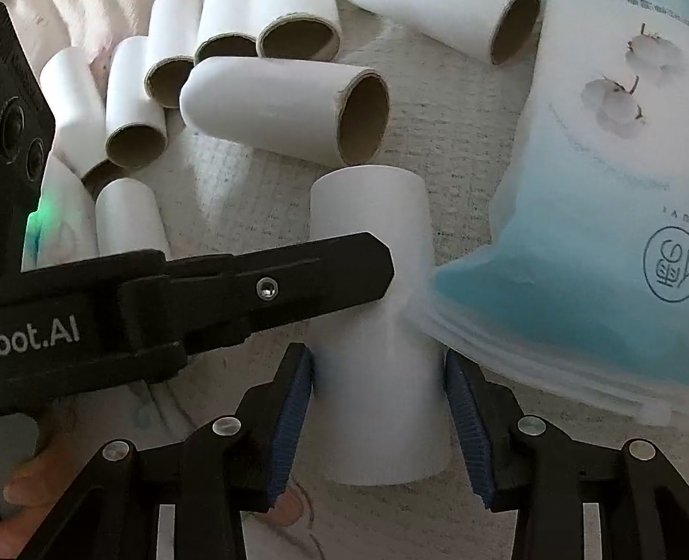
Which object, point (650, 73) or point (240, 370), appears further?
point (240, 370)

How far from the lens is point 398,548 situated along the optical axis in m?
0.137

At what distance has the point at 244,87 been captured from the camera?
0.481ft

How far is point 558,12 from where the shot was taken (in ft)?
0.313

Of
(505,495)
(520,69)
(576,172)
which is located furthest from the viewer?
(520,69)

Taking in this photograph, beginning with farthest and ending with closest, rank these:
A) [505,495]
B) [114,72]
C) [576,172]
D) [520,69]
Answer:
[114,72] → [520,69] → [576,172] → [505,495]

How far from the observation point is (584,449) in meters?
0.066

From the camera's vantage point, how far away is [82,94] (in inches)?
7.84

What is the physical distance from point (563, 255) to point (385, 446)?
0.239 feet

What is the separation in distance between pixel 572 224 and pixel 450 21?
0.102 meters

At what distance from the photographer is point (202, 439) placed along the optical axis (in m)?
0.072

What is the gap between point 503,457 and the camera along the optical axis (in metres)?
0.069

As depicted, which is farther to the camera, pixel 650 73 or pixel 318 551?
pixel 318 551

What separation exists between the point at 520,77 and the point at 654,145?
0.072 meters

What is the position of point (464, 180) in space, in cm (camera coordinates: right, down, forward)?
(4.6, -3.8, 13.8)

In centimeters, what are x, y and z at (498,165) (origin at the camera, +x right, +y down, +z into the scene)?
(5.9, -4.3, 13.4)

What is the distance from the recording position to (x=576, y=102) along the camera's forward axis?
0.301 feet

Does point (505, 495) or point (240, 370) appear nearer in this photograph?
point (505, 495)

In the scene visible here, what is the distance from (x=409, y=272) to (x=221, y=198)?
0.123 metres

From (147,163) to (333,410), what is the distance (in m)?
0.198

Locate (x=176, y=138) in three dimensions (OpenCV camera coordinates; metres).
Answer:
(-0.107, -0.086, 0.211)

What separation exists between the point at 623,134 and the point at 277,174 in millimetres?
148

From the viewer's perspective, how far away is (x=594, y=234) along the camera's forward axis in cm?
8.8
